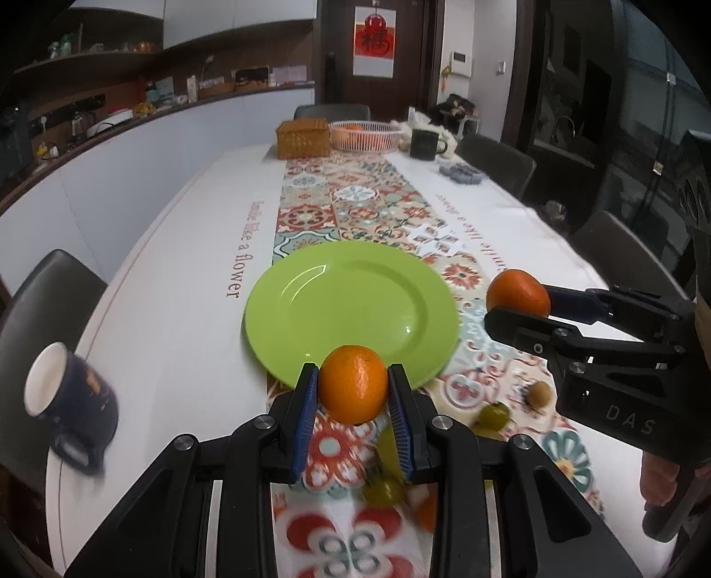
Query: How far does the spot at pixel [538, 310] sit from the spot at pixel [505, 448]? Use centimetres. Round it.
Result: 9 cm.
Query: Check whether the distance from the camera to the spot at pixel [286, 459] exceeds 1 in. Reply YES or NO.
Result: YES.
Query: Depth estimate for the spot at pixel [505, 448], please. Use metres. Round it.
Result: 0.07 m.
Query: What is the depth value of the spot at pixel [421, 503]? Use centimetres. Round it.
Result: 16 cm.
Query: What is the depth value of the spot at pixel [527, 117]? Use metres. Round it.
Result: 1.24 m.
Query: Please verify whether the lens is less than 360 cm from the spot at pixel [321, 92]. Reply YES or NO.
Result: YES.
